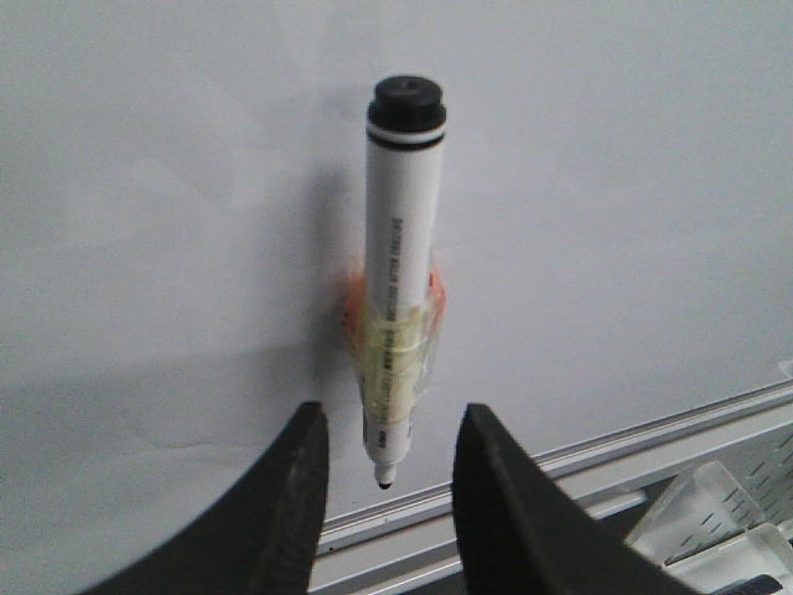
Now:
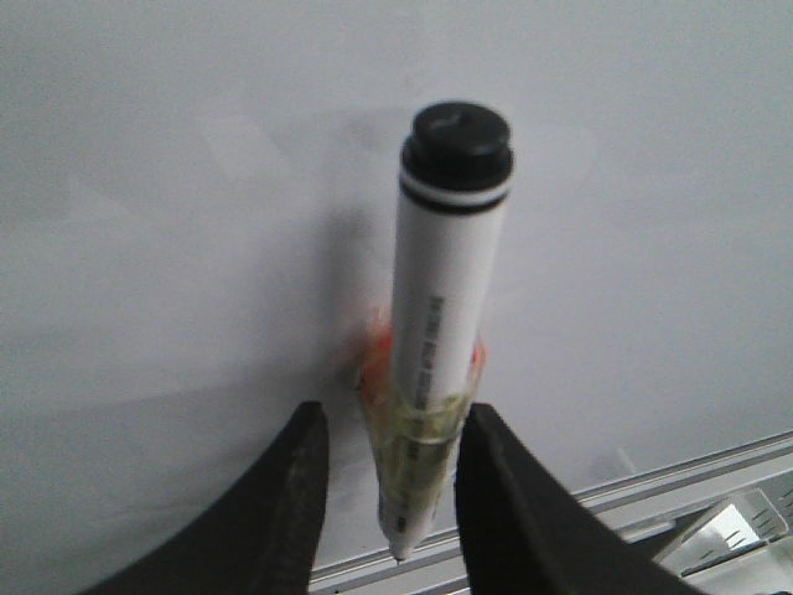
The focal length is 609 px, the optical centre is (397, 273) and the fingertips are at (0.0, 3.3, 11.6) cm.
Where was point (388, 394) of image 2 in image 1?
[365, 315]
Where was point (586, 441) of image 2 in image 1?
[543, 398]
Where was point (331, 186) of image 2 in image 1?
[316, 148]
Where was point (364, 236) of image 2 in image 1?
[343, 190]
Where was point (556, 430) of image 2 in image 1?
[515, 385]
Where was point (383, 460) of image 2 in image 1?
[365, 380]
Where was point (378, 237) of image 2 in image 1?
[354, 191]
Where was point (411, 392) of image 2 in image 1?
[383, 305]
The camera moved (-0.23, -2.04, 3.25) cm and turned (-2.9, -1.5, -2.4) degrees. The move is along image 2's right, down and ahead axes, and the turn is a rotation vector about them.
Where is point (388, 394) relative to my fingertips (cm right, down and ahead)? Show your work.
Match in image 1: (365, 315)
Lens distortion: small
With the camera's turn undone = (365, 315) rotated by (2.9, 1.5, 2.4) degrees = (380, 283)
Parallax in y = 283 - 394 = -111 px
Pixels from centre = 283 - 273 = 10 px
Depth = (focal length · move down - pixels from centre · move ahead) / parallax = (609 · (-2.04) - 10 · 3.25) / (-111) = (-1242.36 - 32.5) / (-111) = -1274.86 / (-111) = 11.5 cm
Right of the camera = (x - centre x) · depth / focal length = (388 - 397) · 11.5 / 609 = -0.2 cm
Down from the camera = (y - centre y) · depth / focal length = (394 - 273) · 11.5 / 609 = 2.3 cm
From the fingertips = (right, down, depth) - fingertips = (-0.2, 2.3, 11.5) - (0.0, 3.3, 11.6) = (-0.2, -1.0, -0.1) cm
Is that point where the fingertips would close? maybe
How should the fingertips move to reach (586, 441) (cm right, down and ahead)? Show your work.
Match in image 1: (543, 398)
Lens distortion: small
With the camera's turn undone = (543, 398) rotated by (2.9, 1.5, 2.4) degrees = (554, 373)
Parallax in y = 373 - 441 = -68 px
Pixels from centre = 373 - 273 = 100 px
Depth = (focal length · move down - pixels from centre · move ahead) / parallax = (609 · (-2.04) - 100 · 3.25) / (-68) = (-1242.36 - 325) / (-68) = -1567.36 / (-68) = 23.0 cm
Right of the camera = (x - centre x) · depth / focal length = (586 - 397) · 23.0 / 609 = 7.1 cm
Down from the camera = (y - centre y) · depth / focal length = (441 - 273) · 23.0 / 609 = 6.3 cm
From the fingertips = (right, down, depth) - fingertips = (7.1, 6.3, 23.0) - (0.0, 3.3, 11.6) = (7.1, 3.0, 11.4) cm
Is that point where the fingertips would close? no
